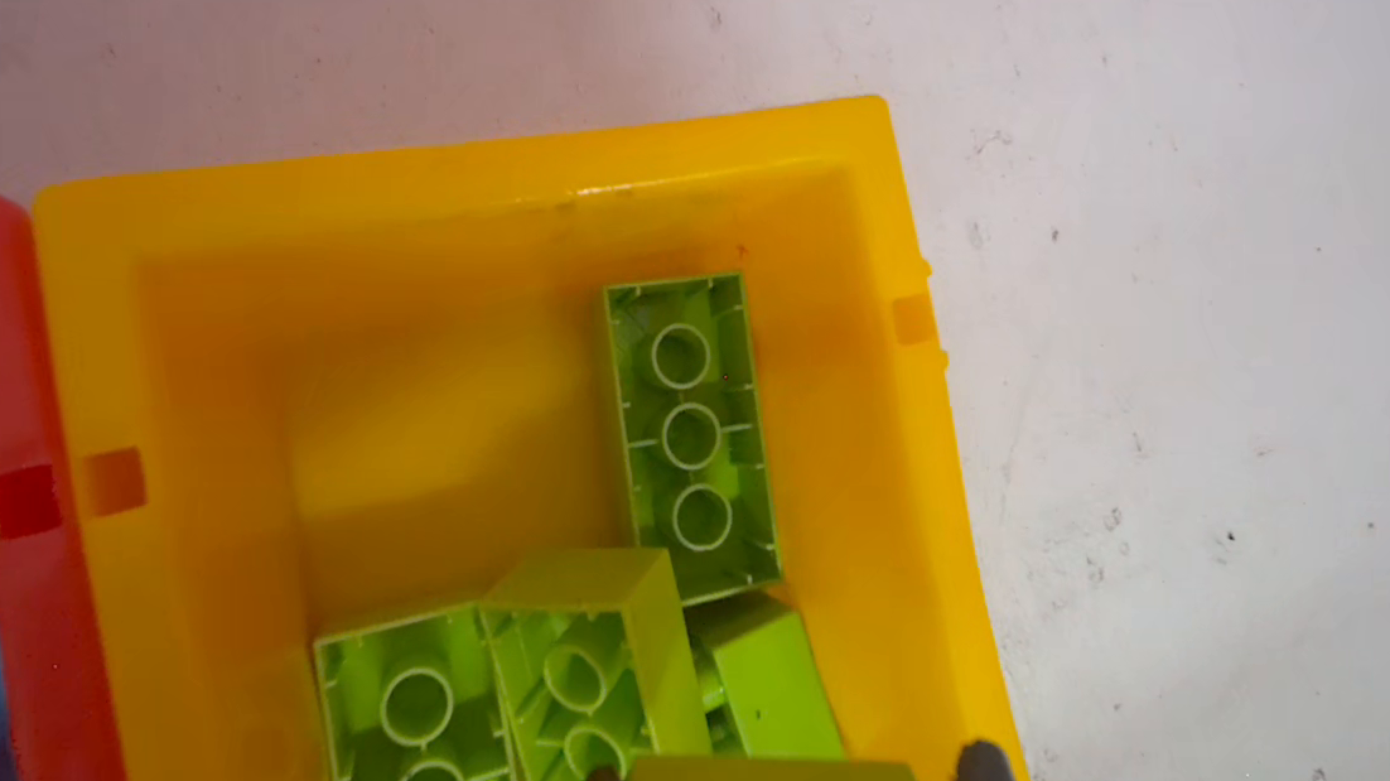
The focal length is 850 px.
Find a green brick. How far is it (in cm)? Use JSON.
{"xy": [675, 327], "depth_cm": 17.5}
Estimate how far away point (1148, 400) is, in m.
0.24
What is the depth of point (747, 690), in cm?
16.7
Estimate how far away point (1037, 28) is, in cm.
24.4
